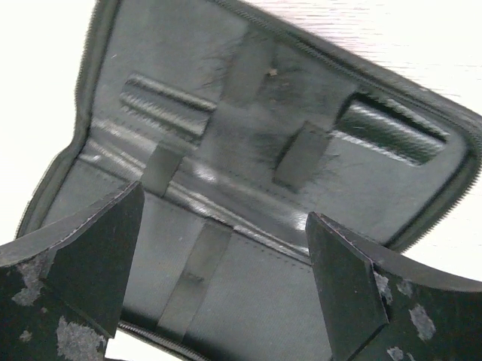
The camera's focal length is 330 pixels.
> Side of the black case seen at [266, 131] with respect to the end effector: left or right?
right
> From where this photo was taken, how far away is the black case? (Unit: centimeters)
~18.8 centimetres
